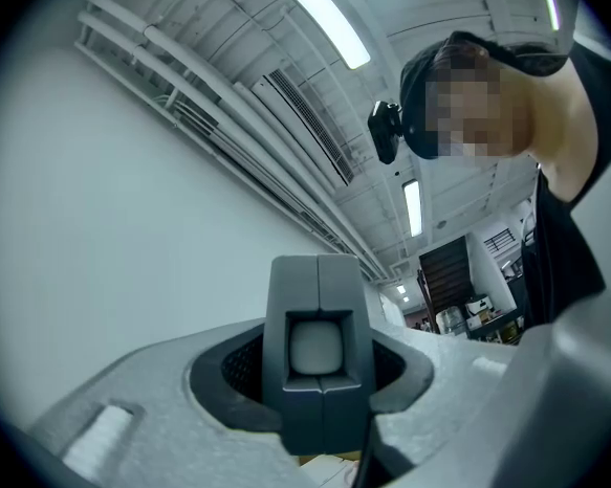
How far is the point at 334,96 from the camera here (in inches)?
42.95

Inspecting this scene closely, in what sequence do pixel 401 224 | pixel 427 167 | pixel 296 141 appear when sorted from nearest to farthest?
pixel 296 141 → pixel 427 167 → pixel 401 224

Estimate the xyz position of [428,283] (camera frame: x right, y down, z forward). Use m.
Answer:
(3.187, 1.052, 3.433)

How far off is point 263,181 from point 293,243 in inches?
28.84

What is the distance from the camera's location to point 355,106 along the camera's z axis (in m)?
1.161

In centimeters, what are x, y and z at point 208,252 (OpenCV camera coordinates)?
(-59.3, 5.7, 88.4)

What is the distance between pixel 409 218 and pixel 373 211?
55.0cm

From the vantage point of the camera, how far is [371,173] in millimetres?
1756

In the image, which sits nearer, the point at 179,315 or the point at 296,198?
the point at 179,315

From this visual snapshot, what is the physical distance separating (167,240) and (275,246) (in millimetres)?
884

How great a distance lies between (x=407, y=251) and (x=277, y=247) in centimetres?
285.1

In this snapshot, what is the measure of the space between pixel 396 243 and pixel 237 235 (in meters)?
3.078

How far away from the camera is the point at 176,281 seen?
669mm

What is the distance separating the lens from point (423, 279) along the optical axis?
11.366 ft

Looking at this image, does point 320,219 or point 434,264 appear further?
point 434,264

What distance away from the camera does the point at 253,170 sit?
55.01 inches

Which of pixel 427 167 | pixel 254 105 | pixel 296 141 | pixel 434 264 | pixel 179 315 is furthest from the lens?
pixel 434 264

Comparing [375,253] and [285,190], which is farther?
[375,253]

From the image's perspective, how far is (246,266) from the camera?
3.583ft

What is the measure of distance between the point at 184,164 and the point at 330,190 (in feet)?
4.434

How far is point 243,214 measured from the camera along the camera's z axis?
1.281m

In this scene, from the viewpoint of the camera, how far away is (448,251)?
299.5cm

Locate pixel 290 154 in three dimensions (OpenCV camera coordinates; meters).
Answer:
(-0.128, -0.756, 1.223)
